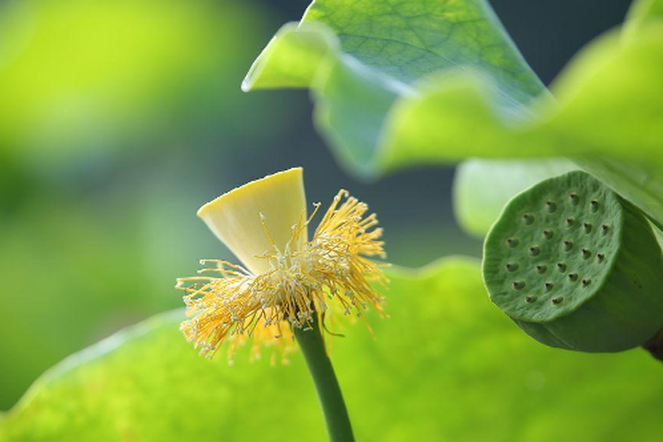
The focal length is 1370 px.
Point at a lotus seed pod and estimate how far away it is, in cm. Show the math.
Pixel: (577, 266)
Endpoints: (503, 211), (658, 329)
Size in the image = √((658 − 503)² + (329 − 211)²) = 195 px
Real size ≈ 6.8 cm
Distance = focal length × real size ÷ size in the image = 1370 × 6.8 ÷ 195 = 47.8 cm
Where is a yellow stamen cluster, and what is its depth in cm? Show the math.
Pixel: (289, 281)
Endpoints: (183, 329), (380, 238)
Size in the image = √((380 − 183)² + (329 − 238)²) = 217 px
Real size ≈ 8.5 cm
Distance = focal length × real size ÷ size in the image = 1370 × 8.5 ÷ 217 = 53.7 cm
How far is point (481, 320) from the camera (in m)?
0.640
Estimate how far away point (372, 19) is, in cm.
49.5
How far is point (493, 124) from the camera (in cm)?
37.6
